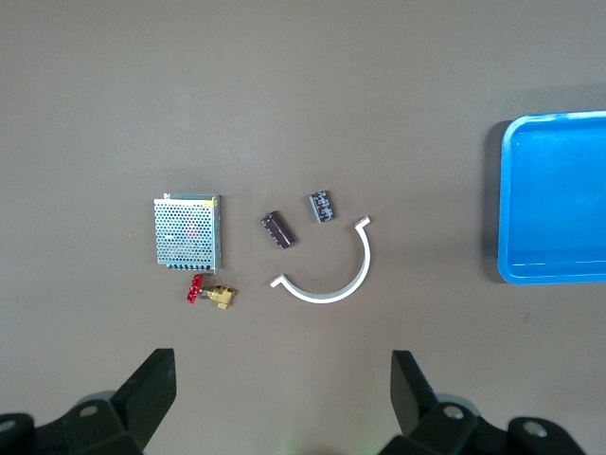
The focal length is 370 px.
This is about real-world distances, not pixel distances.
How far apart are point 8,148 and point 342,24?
59.9 centimetres

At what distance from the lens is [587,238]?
0.599m

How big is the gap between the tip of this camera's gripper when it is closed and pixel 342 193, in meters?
0.469

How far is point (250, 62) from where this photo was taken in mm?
580

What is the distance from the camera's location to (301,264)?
2.092 ft

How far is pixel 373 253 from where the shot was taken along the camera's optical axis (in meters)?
0.626

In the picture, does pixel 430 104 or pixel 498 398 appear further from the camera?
pixel 498 398

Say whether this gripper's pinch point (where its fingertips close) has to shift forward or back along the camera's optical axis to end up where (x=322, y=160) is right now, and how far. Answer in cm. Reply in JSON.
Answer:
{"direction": "forward", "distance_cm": 43.8}

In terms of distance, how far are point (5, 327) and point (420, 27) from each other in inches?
35.69

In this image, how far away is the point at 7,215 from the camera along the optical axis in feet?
2.137

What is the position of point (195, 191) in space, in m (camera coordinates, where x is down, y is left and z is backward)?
(-0.067, 0.188, -0.625)

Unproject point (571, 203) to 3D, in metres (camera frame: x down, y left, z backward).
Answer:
(-0.046, -0.431, -0.591)

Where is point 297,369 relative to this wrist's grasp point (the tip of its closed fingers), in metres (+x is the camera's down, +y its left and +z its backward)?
(0.191, 0.005, -0.511)

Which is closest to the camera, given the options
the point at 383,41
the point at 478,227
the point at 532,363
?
the point at 383,41

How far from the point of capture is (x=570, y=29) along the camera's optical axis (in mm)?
546

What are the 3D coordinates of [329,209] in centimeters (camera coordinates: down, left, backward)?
(-3.6, -3.7, -59.4)

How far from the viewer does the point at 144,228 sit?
642 millimetres

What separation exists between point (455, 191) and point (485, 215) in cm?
6.5

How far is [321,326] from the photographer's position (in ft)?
2.154

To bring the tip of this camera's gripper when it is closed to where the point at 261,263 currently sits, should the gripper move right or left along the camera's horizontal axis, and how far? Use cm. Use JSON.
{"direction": "left", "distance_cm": 6.7}

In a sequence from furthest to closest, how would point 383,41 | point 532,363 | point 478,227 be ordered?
point 532,363 → point 478,227 → point 383,41

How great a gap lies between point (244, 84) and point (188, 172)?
6.71 inches

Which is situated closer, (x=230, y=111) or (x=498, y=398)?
(x=230, y=111)

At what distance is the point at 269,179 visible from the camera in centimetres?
61.4

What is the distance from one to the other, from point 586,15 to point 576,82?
0.093m

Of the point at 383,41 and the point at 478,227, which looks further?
the point at 478,227

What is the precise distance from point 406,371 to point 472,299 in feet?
1.853
